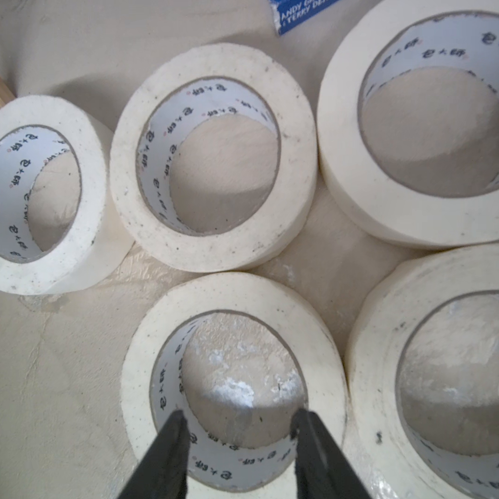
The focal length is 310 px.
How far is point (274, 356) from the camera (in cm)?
18.6
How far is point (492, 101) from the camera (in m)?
0.167
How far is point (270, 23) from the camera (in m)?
0.201
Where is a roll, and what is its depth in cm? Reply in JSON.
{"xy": [38, 129], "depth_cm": 19.9}
